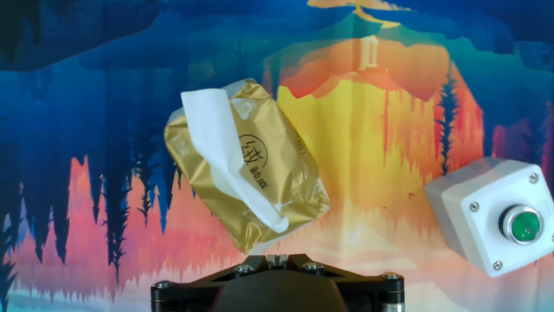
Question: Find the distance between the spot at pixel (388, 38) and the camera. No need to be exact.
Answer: about 357 mm

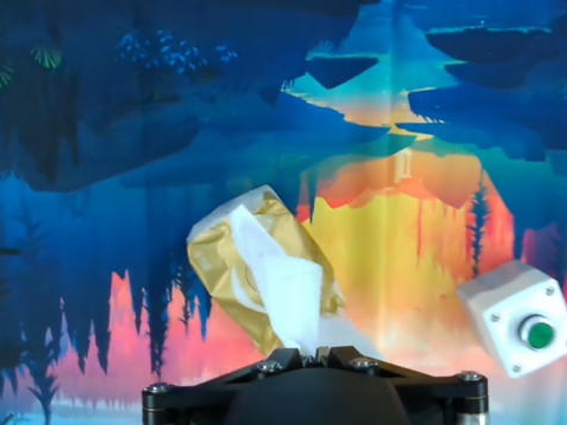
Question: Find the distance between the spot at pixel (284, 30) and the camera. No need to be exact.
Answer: about 472 mm

